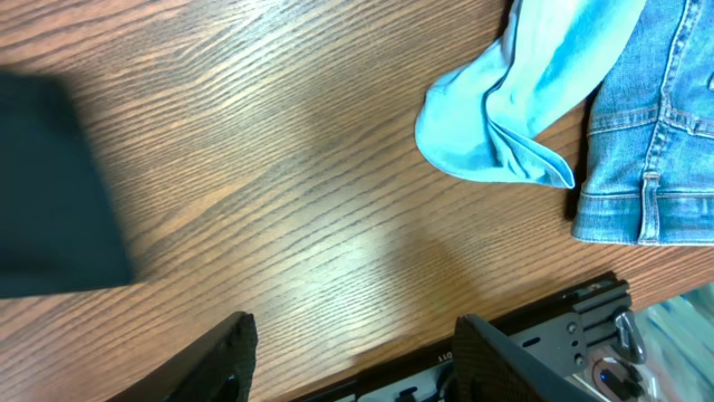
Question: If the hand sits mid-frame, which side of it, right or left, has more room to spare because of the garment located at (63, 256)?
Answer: Right.

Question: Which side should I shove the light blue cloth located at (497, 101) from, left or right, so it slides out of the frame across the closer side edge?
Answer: Left.

